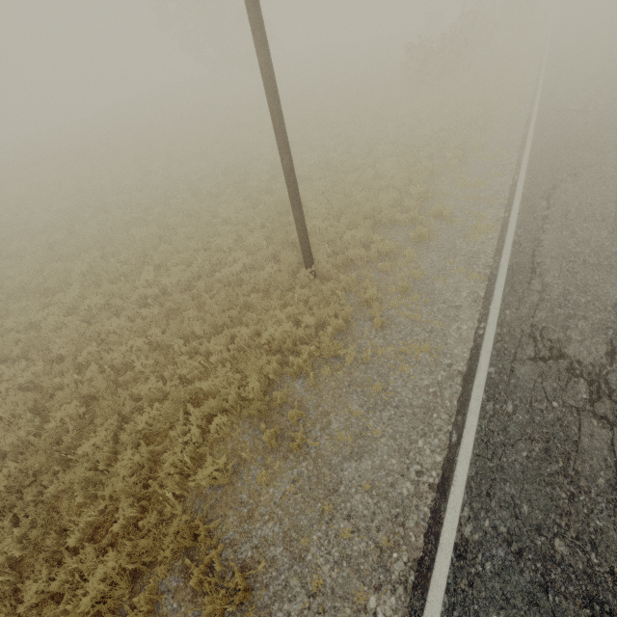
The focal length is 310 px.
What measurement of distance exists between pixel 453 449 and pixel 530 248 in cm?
588

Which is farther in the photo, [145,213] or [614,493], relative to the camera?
[145,213]

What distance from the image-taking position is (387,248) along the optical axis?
8719 millimetres

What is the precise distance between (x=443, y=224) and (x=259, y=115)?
1948 cm

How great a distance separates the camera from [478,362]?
5.93 meters

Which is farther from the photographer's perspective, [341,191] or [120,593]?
[341,191]

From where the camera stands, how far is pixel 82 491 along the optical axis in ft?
18.1

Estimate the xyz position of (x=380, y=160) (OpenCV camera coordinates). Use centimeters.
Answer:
(332, -685, 1427)

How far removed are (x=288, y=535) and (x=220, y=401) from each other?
9.07 feet

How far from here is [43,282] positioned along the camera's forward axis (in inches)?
439

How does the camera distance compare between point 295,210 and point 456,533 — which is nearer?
point 456,533

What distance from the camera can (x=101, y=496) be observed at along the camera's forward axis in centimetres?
565

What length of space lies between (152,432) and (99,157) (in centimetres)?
2244

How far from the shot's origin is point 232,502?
505 centimetres

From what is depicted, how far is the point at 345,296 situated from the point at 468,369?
3.36 metres

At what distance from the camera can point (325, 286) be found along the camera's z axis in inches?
318

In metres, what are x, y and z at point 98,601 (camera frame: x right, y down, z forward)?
(-2.88, 4.02, 4.24)

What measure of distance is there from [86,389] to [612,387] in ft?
33.4

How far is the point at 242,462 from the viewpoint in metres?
5.50

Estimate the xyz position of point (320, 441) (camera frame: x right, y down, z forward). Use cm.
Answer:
(22, 237, 552)

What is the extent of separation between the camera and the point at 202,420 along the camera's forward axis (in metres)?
6.24

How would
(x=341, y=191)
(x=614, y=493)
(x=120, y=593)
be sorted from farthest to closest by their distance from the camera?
(x=341, y=191)
(x=120, y=593)
(x=614, y=493)

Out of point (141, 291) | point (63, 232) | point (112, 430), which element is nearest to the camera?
point (112, 430)
